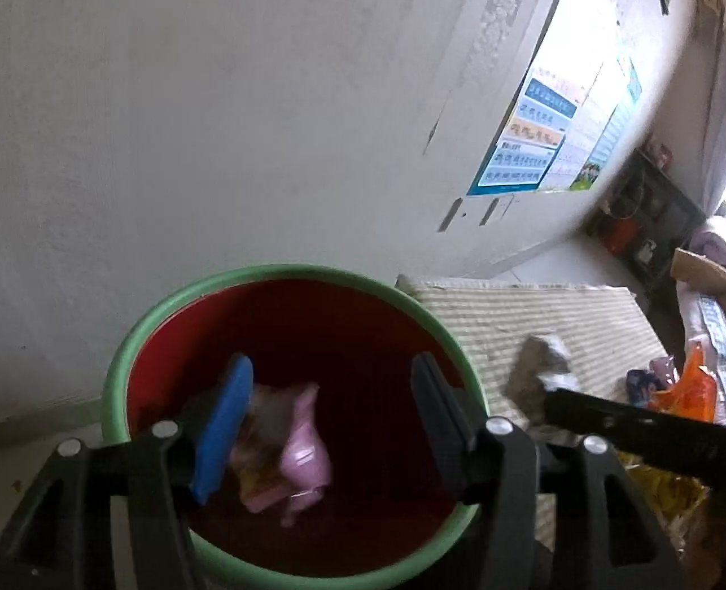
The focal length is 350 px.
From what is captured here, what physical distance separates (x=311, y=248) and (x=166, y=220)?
234 millimetres

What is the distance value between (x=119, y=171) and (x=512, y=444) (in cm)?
35.3

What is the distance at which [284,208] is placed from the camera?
423mm

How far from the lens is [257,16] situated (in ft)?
0.719

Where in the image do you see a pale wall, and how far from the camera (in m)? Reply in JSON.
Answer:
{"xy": [166, 86], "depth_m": 0.223}

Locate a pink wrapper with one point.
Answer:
[299, 453]

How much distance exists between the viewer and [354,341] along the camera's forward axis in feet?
1.009

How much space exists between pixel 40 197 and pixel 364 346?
0.342 m

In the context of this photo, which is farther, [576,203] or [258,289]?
[576,203]

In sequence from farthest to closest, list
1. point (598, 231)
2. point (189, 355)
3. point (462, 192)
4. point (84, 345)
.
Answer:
1. point (598, 231)
2. point (462, 192)
3. point (84, 345)
4. point (189, 355)

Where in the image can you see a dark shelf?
(641, 216)

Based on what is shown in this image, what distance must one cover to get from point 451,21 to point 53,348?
2.263 ft

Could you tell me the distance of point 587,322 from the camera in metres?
0.415

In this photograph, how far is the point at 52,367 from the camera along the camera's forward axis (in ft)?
1.148

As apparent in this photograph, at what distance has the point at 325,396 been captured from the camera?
0.337 meters

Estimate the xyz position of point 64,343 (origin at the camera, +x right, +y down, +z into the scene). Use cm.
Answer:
(-40.4, 7.6, 34.2)

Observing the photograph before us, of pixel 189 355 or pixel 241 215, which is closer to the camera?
pixel 189 355

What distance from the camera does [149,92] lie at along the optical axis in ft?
0.716

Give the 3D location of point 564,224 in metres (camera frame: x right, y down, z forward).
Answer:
(0.999, -0.327, 1.482)

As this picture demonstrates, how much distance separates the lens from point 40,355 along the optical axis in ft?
1.062
